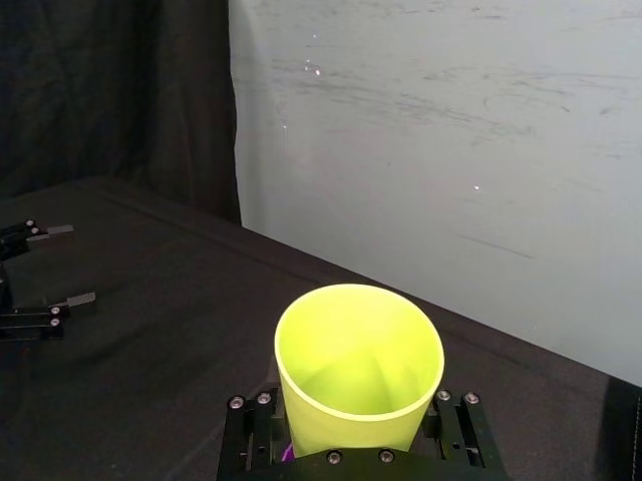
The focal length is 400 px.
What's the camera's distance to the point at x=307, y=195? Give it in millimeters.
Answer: 847
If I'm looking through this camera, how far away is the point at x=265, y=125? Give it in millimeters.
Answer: 838
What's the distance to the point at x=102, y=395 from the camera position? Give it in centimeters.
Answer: 32.6
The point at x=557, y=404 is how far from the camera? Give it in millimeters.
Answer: 326
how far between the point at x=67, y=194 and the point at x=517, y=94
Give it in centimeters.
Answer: 72.1
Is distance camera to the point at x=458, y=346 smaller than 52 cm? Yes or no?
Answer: Yes
